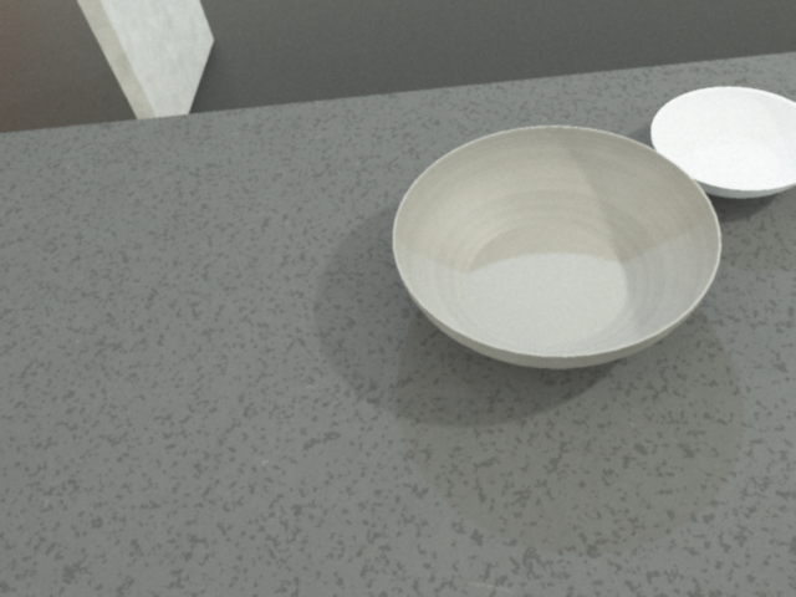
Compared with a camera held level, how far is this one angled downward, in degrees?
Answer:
50
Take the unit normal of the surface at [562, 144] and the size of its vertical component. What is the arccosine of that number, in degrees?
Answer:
70
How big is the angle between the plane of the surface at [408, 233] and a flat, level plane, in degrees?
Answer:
64
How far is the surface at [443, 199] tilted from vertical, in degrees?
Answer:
37
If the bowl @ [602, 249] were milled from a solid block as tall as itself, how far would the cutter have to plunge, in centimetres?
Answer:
4.8
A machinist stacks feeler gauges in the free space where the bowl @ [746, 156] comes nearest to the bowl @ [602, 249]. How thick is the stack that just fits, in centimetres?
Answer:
2.2
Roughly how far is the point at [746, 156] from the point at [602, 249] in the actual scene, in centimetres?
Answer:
13.1
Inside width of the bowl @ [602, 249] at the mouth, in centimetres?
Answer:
17.7
